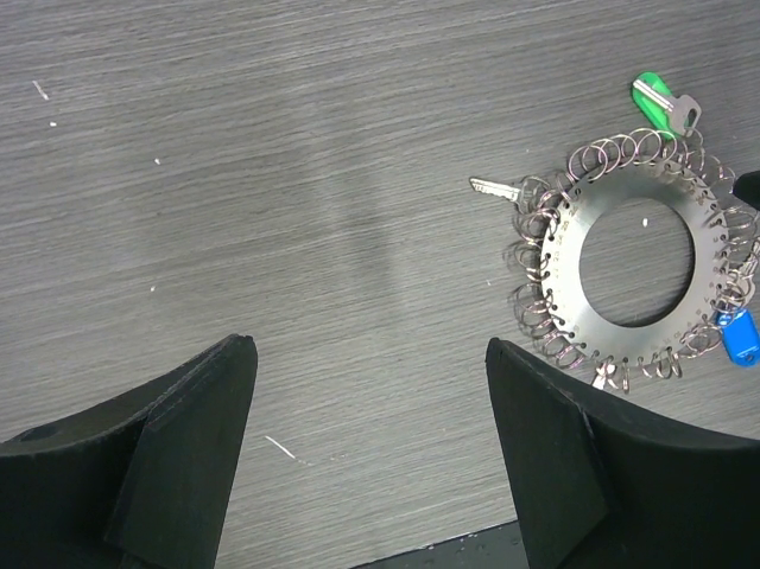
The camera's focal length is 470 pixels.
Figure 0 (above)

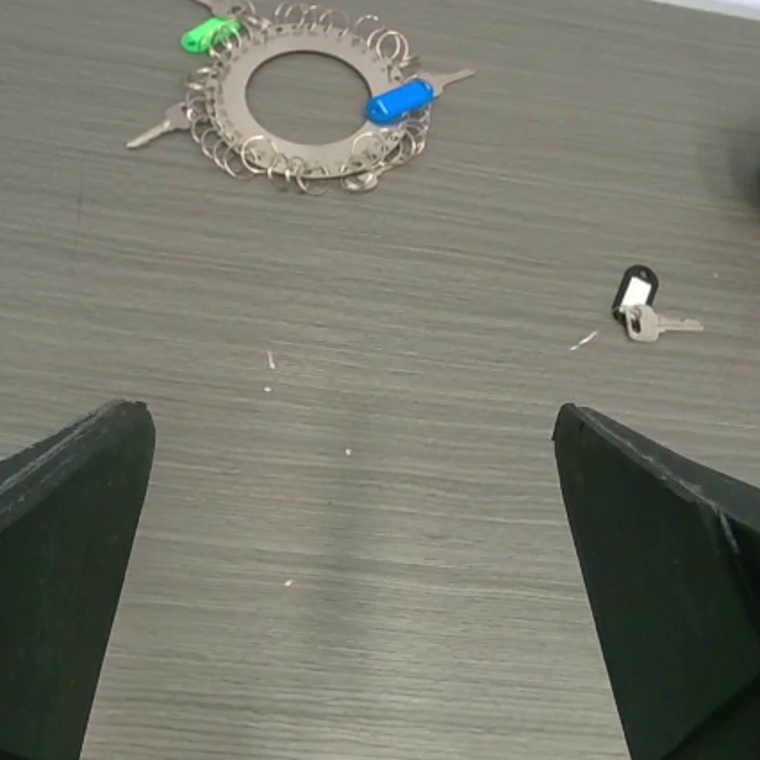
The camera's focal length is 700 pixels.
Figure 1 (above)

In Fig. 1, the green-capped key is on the left.
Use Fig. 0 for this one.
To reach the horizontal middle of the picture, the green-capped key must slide left.
